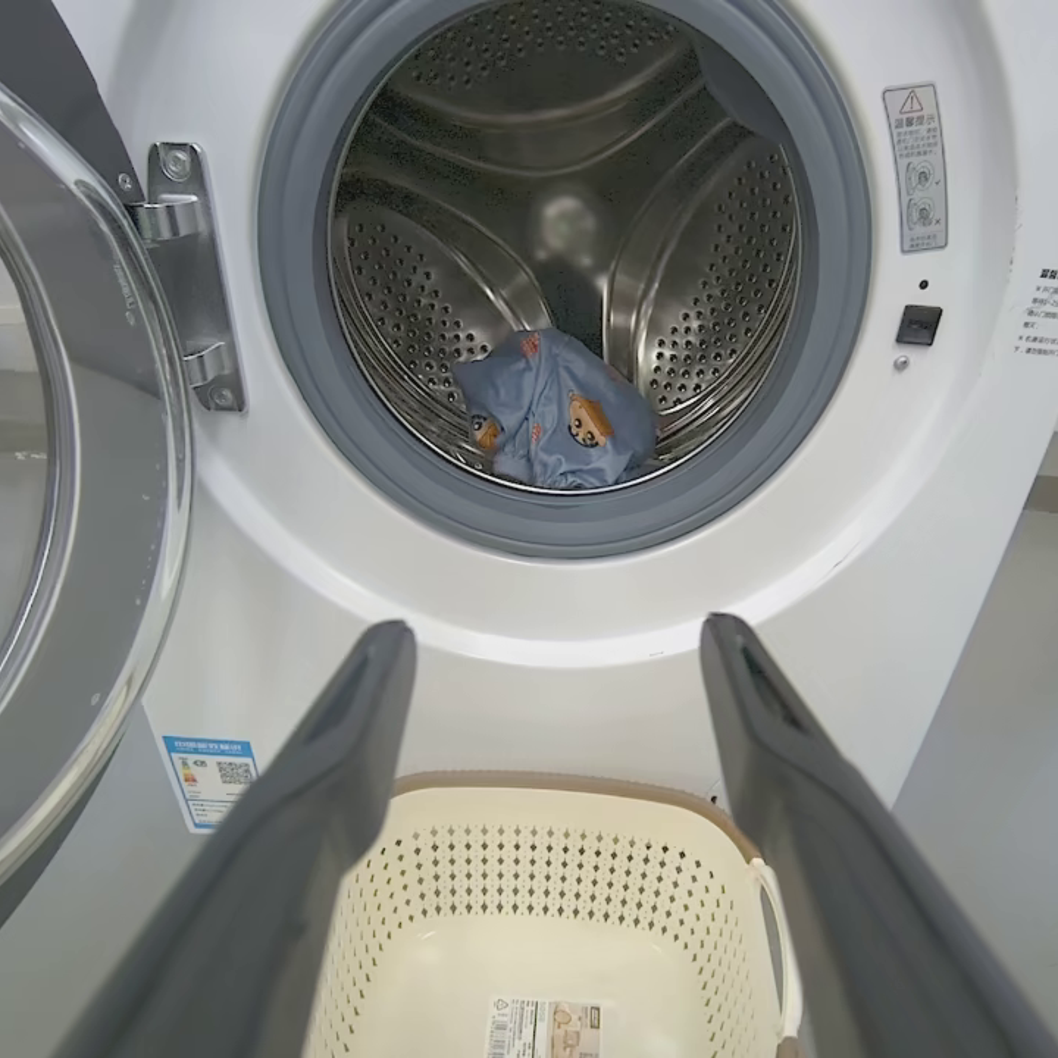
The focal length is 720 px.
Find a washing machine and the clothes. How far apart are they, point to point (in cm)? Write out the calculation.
Washing machine: at (958, 484), depth ≈ 42.5 cm
Clothes: at (557, 426), depth ≈ 57.2 cm
Offset in the image plane ≈ 24.6 cm
Depth offset = 57.2 - 42.5 = 14.7 cm
Distance = √(offset in the image plane² + depth offset²) = √(24.6² + 14.7²) = 28.7 cm
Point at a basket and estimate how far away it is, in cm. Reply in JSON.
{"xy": [548, 880], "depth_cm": 53.9}
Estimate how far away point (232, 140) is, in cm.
33.5
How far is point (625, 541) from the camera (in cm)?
46.4
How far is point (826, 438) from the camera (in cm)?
42.7
